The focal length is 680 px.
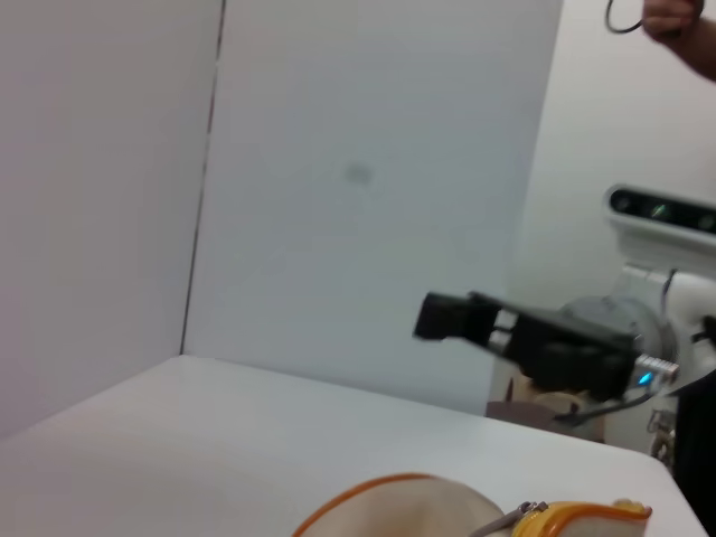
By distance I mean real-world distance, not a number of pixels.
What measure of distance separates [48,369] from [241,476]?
0.694 ft

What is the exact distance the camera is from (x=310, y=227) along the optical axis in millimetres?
876

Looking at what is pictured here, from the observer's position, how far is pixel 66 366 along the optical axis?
66.8 centimetres

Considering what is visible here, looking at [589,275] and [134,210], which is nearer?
[134,210]

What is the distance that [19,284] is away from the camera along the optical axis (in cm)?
57.8

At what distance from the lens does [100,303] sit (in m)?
0.709

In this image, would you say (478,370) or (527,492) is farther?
(478,370)

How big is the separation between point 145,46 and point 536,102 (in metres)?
0.440

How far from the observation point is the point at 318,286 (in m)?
0.882

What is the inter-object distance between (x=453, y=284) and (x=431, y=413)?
0.159 metres

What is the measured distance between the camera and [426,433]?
2.471 ft

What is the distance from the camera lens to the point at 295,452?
0.654 m

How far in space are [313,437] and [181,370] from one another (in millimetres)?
238

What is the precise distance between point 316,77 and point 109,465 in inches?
20.35

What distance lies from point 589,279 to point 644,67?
0.764m

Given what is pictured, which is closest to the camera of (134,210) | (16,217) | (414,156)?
(16,217)

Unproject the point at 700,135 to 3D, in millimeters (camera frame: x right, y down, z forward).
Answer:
(1212, -470, 2382)

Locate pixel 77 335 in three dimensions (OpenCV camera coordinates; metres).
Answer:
(-0.269, 0.063, 0.678)

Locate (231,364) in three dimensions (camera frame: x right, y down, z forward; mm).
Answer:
(-159, 123, 908)

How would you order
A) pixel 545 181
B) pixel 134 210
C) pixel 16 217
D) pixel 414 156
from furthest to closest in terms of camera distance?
pixel 545 181, pixel 414 156, pixel 134 210, pixel 16 217

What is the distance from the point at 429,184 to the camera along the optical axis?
2.751 feet

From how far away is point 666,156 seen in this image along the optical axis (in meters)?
2.423

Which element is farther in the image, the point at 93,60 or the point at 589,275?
the point at 589,275
